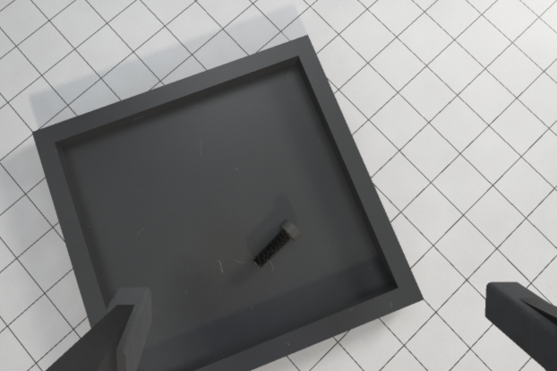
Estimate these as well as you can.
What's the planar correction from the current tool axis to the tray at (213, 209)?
29 mm to the left, 4 mm up

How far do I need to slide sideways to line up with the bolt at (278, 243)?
3 mm to the left

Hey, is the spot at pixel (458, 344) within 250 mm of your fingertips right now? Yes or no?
Yes

